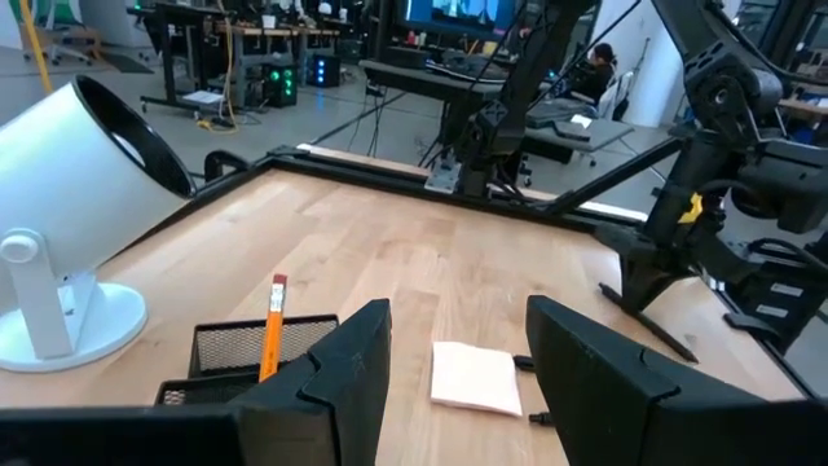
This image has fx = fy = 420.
I need to point straight at the organizer located at 233,350. How much left/right, how much up/down? Measure in inches. -> 5.8 left and 5.1 down
Tell me whether the white lamp-like cylinder located at 71,207 is left or right of the end effector. -> left
Determine the axial distance between the fingertips and the white lamp-like cylinder located at 71,207. Measure in inches. -> 6.1
